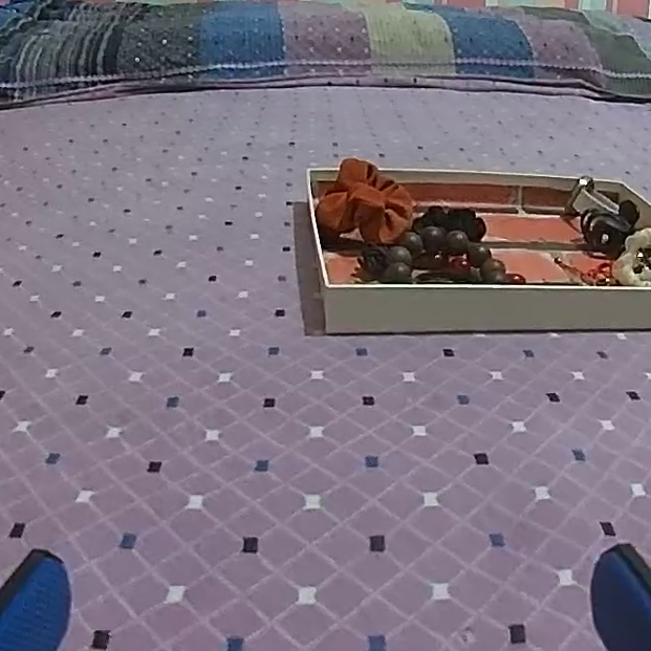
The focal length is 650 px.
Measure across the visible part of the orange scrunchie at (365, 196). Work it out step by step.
Actual size: about 8.3 cm
Opposite edges: (317, 195), (415, 209)
Apparent size = sqrt((415 - 317)^2 + (209 - 195)^2) = 99 px
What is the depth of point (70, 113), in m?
1.007
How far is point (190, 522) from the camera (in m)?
0.277
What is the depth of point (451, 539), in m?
0.270
